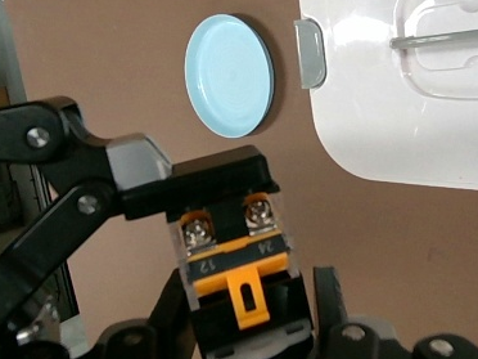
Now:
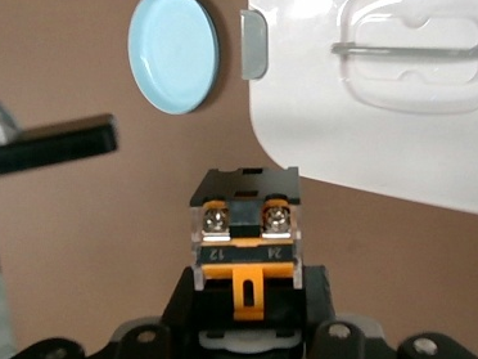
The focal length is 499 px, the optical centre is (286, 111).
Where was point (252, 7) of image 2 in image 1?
[305, 16]
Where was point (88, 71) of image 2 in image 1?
[148, 107]
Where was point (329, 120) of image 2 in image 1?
[395, 118]
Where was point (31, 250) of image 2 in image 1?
[108, 288]
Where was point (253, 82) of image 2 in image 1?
[313, 91]
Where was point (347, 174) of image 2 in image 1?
[420, 171]
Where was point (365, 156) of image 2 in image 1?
[437, 150]
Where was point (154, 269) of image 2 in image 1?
hidden
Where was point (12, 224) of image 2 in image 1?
[88, 265]
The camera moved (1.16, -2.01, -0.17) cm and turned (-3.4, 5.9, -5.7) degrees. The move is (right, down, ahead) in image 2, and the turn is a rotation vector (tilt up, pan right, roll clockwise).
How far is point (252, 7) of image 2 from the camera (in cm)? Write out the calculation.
Same point in image 1: (305, 16)
Lens distortion: small
With the camera's turn undone = (305, 16) rotated by (3.4, -5.9, 5.7) degrees = (265, -15)
Parallax in y = -15 - 7 = -22 px
Pixels from centre = -15 - 111 = -126 px
Depth = (focal length × move down - pixels from centre × move ahead) / parallax = (499 × (-2.01) - (-126) × (-0.17)) / (-22) = (-1002.99 - 21.42) / (-22) = -1024.41 / (-22) = 46.6 cm
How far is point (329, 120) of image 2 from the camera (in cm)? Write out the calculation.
Same point in image 1: (395, 118)
Lens distortion: small
With the camera's turn undone = (395, 118) rotated by (3.4, -5.9, 5.7) degrees = (343, 97)
Parallax in y = 97 - 120 = -23 px
Pixels from centre = 97 - 111 = -14 px
Depth = (focal length × move down - pixels from centre × move ahead) / parallax = (499 × (-2.01) - (-14) × (-0.17)) / (-23) = (-1002.99 - 2.38) / (-23) = -1005.37 / (-23) = 43.7 cm
